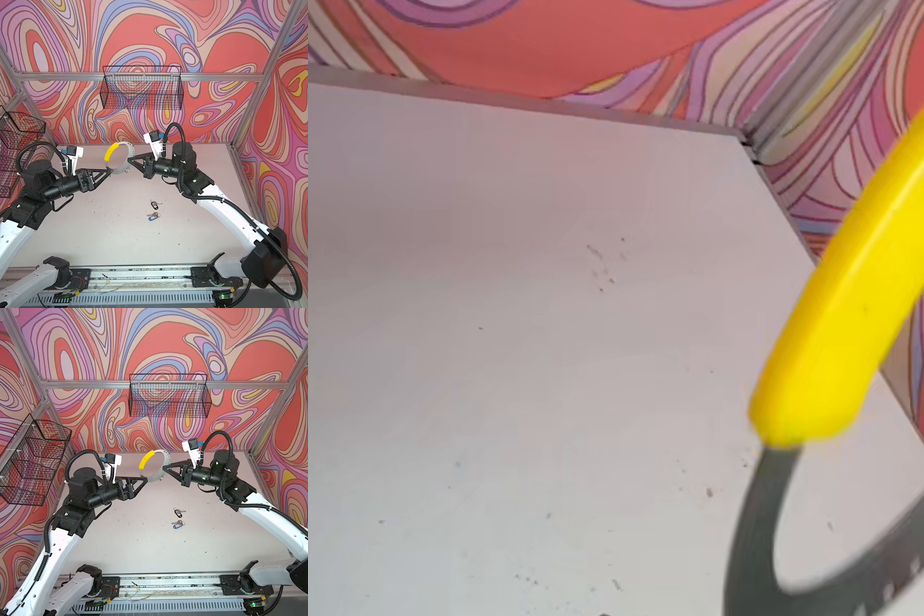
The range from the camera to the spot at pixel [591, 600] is 49.0 cm.
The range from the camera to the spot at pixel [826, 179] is 92.0 cm.
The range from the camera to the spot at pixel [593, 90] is 81.5 cm.
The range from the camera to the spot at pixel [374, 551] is 45.9 cm.
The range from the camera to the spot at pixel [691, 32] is 79.8 cm.
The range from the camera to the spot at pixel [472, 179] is 65.9 cm.
